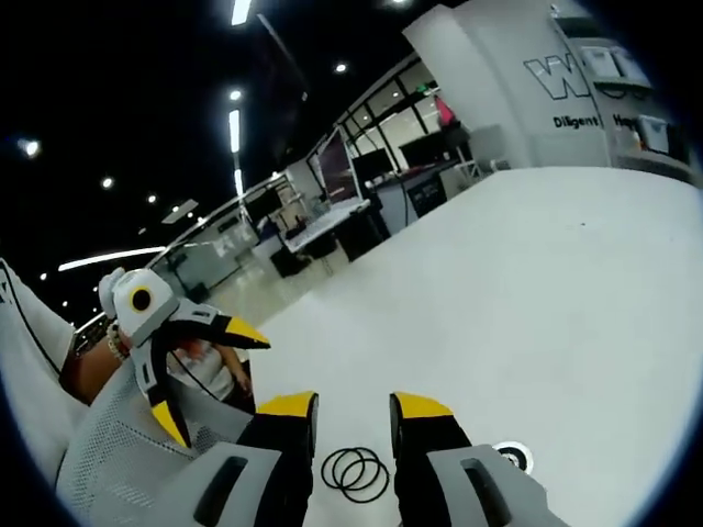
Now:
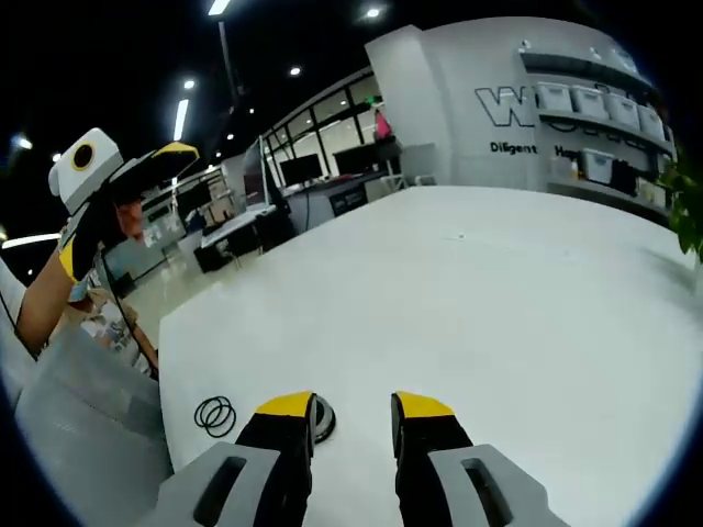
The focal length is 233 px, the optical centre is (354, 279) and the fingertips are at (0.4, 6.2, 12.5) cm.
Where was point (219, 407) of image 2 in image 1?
[360, 462]
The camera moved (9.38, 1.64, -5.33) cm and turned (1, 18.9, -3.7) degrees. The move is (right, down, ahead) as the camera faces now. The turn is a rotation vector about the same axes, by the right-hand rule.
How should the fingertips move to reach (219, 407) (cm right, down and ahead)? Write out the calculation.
Same point in image 1: (360, 462)
Lens distortion: significant, but it mostly cancels in the depth
Corrected for the turn = (360, 462) rotated by (-1, -18.9, 3.7) degrees = (267, 477)
Parallax in y = 477 - 407 = 70 px
Pixels from centre = 477 - 279 = 198 px
Depth = (focal length * move down - pixels from centre * move ahead) / parallax = (233 * 1.64 - 198 * (-5.33)) / 70 = (382.12 - (-1055.34)) / 70 = 1437.46 / 70 = 20.5 cm
Right of the camera: about -15.5 cm
Down from the camera: about 14.7 cm
Offset = (right, down, depth) - fingertips = (-15.5, 14.7, 20.5) - (0.4, 6.2, 12.5) = (-15.9, 8.5, 8.0) cm
Would closing now pinch that exact spot? no
